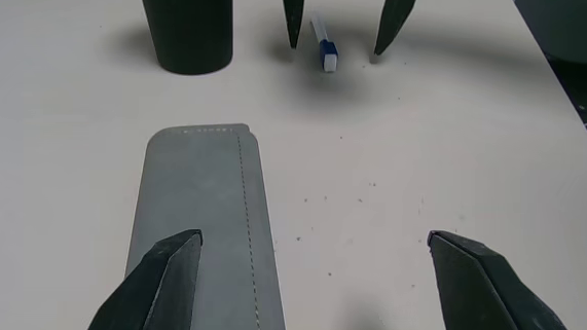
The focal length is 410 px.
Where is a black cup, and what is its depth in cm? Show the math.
Pixel: (187, 5)
Opposite edges: (148, 23), (231, 23)
Size in pixels = 231 - 148 = 83 px
Actual size ≈ 5.9 cm
Distance from the camera = focal length · actual size / size in pixels = 410 · 5.9 / 83 = 29.1 cm
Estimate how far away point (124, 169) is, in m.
0.23
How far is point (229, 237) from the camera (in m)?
0.16
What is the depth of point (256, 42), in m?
0.35
